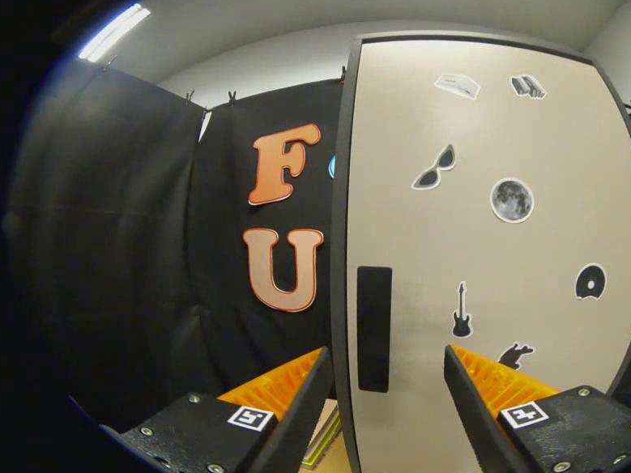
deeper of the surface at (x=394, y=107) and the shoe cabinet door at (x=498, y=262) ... surface at (x=394, y=107)
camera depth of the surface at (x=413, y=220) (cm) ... 23.0
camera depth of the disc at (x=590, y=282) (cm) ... 14.8
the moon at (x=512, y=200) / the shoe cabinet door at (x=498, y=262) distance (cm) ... 6.9
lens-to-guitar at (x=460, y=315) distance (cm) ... 20.5
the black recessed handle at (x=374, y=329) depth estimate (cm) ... 23.3
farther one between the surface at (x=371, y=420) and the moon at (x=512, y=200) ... surface at (x=371, y=420)
